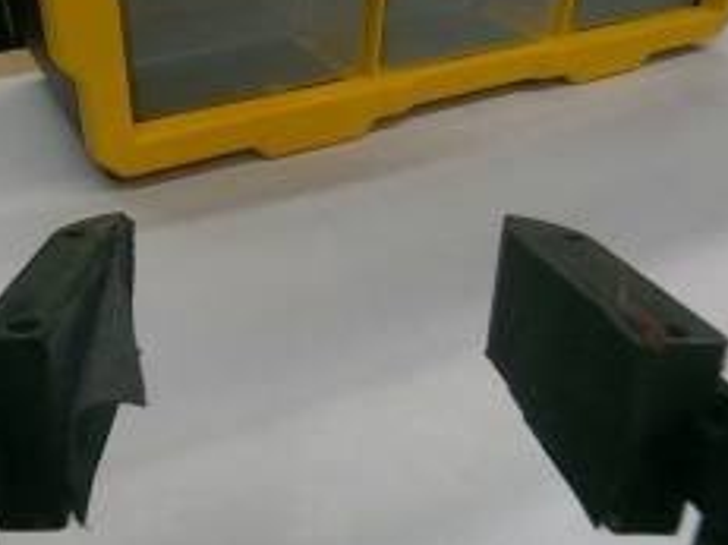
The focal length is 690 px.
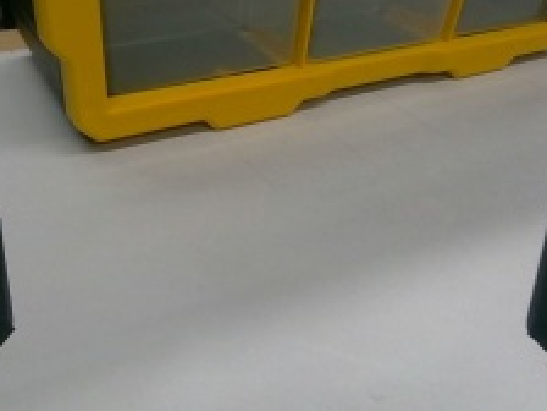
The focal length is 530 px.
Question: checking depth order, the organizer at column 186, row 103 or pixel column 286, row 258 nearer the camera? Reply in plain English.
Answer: Of the organizer at column 186, row 103 and pixel column 286, row 258, the shallower in depth is pixel column 286, row 258.

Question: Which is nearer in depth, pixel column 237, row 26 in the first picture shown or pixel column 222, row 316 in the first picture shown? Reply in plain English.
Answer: When pixel column 237, row 26 in the first picture shown and pixel column 222, row 316 in the first picture shown are compared by distance to the camera, the closer is pixel column 222, row 316 in the first picture shown.

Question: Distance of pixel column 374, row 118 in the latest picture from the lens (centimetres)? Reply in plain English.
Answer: The camera is separated from pixel column 374, row 118 in the latest picture by 33.1 centimeters.

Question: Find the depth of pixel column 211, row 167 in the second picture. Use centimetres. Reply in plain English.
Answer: The distance from the camera to pixel column 211, row 167 in the second picture is 26.8 centimeters.

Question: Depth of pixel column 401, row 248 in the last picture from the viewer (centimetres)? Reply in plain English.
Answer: Measured from the camera, pixel column 401, row 248 in the last picture is 23.5 centimeters away.

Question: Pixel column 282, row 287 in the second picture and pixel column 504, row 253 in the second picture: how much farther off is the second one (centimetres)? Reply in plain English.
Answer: From the camera, pixel column 504, row 253 in the second picture is more distant than pixel column 282, row 287 in the second picture by 3.3 centimeters.

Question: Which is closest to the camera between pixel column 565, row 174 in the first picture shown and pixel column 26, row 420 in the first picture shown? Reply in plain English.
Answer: Of pixel column 565, row 174 in the first picture shown and pixel column 26, row 420 in the first picture shown, nearest the camera position is pixel column 26, row 420 in the first picture shown.

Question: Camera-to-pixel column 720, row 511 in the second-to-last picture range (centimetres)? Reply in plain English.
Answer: Measured from the camera, pixel column 720, row 511 in the second-to-last picture is 7.6 centimeters away.

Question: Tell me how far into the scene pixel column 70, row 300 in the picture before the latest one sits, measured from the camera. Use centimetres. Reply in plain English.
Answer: Measured from the camera, pixel column 70, row 300 in the picture before the latest one is 7.5 centimeters away.

